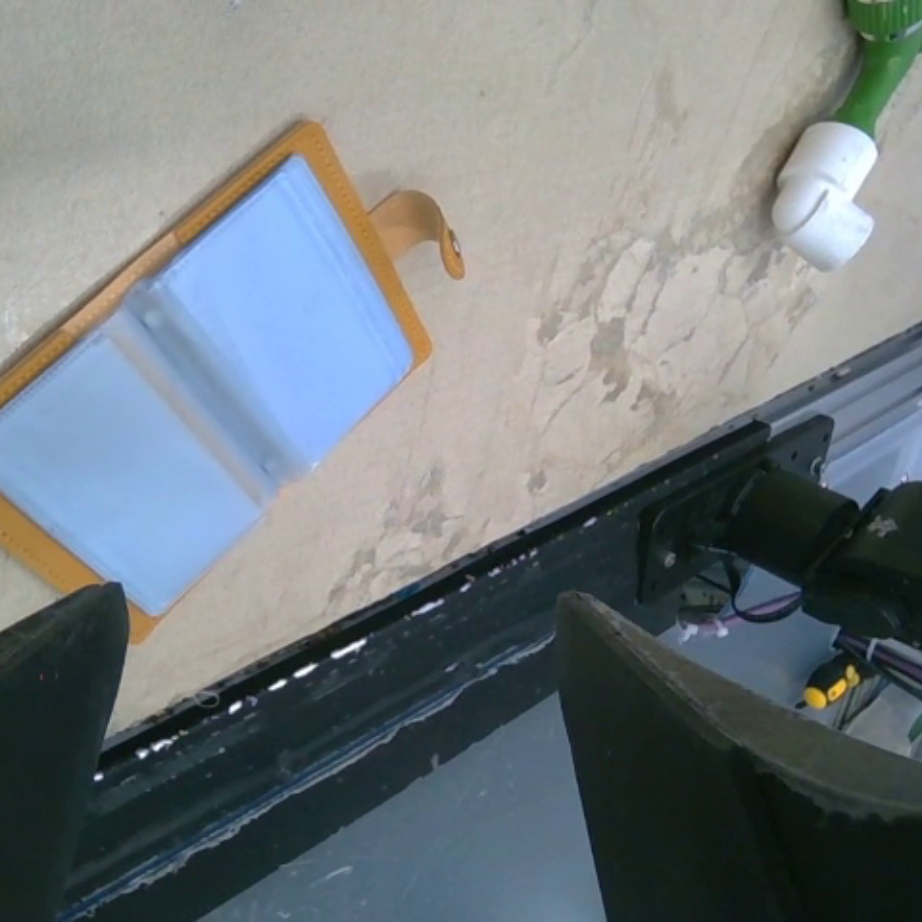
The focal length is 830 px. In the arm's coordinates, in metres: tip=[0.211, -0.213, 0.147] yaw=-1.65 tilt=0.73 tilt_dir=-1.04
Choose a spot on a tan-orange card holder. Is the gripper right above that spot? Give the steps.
Tan-orange card holder: pixel (406, 221)
Where the gripper would land: (87, 394)
Error right in the image ≈ 0.121 m
Error up in the image ≈ 0.038 m
Image right, in the arm's axes = (cos(yaw), sin(yaw)) = (cos(-1.65), sin(-1.65)) = (-0.079, -0.997)
Image up, in the arm's axes = (-sin(yaw), cos(yaw)) = (0.997, -0.079)
Move = error right × image right + error up × image up = 0.121 × (-0.079, -0.997) + 0.038 × (0.997, -0.079) = (0.028, -0.124) m
Target = tip + move = (0.211, -0.213) + (0.028, -0.124) = (0.239, -0.337) m
Length of the move = √(0.028² + (-0.124)²) = 0.127 m
Lined up (within 0.02 m)? 0.127 ≥ 0.02, so no
